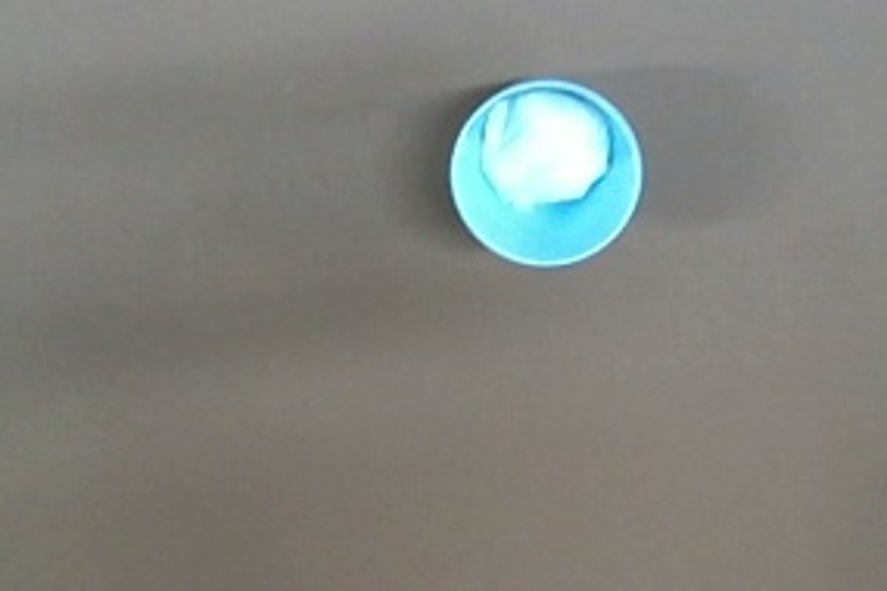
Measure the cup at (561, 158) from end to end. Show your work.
Actual size: about 8.4 cm
Endpoints: (480, 240), (614, 106)
Size in the image = sqrt((614 - 480)^2 + (240 - 106)^2) = 190 px
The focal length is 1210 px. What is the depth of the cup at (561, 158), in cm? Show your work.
Depth = focal length * actual size / size in the image = 1210 * 8.4 / 190 = 53.5 cm
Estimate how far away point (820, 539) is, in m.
0.62
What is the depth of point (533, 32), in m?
0.55
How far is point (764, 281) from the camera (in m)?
0.58
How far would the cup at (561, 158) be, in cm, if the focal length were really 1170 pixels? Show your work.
Depth = focal length * actual size / size in the image = 1170 * 8.4 / 190 = 51.7 cm
